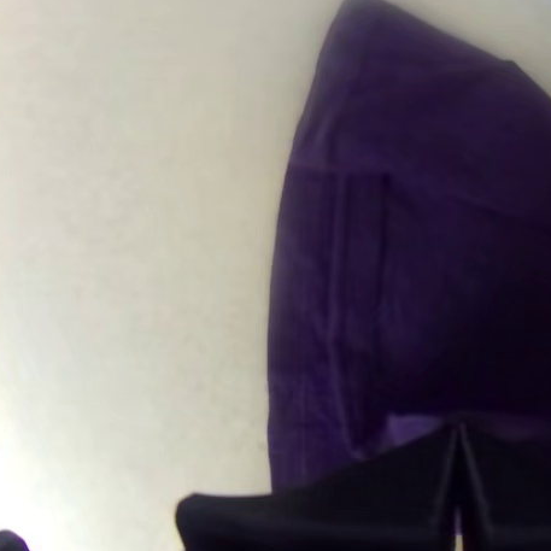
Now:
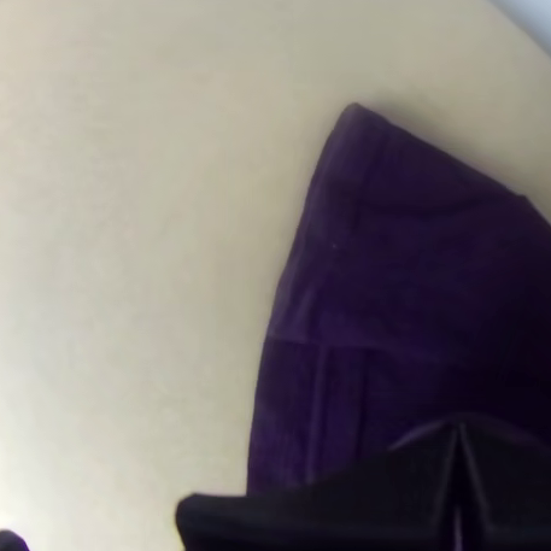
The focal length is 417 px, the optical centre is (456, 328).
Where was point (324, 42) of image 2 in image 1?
out of view
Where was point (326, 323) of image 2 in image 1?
[344, 148]
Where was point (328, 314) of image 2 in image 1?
[345, 139]
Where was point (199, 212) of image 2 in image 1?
[222, 77]
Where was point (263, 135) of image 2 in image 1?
[275, 21]
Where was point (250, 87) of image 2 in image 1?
out of view
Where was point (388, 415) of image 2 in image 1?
[410, 246]
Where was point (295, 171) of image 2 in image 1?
[306, 45]
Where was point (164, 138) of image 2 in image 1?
[188, 27]
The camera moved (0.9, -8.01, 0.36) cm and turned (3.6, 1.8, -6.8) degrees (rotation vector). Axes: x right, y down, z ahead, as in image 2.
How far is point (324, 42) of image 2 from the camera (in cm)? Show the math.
Same point in image 1: out of view, so can't triangulate
Depth by eye ~ 19.5 cm
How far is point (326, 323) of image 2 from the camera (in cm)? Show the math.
Same point in image 1: (344, 148)
Lens distortion: too large to triangulate
Depth by eye ~ 18.5 cm
